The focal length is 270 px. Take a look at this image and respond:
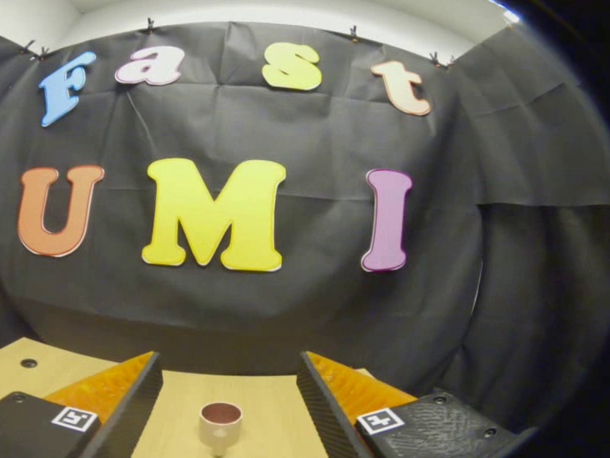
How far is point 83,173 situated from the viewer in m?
0.567

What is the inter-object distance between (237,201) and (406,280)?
526 mm

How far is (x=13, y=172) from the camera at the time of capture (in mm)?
478

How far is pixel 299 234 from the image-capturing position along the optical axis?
68.8cm

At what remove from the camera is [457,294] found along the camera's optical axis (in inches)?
31.17

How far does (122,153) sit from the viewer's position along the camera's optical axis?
0.605 metres

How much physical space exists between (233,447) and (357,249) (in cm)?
59.5

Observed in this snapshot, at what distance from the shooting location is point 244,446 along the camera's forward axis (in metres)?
0.365

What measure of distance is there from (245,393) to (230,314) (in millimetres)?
245

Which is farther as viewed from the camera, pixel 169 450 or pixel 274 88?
pixel 274 88

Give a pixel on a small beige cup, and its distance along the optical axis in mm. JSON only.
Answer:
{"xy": [220, 426], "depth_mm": 328}

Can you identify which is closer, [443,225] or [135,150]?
[135,150]

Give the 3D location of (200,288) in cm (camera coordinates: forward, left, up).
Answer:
(62.0, 25.2, -16.3)

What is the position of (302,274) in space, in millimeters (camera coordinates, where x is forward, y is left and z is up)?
(672, 3, -124)

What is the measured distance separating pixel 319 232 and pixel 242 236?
0.194m

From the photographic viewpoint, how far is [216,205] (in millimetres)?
650

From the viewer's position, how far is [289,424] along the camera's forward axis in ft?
1.529

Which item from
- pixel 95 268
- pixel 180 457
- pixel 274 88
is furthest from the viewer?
pixel 274 88
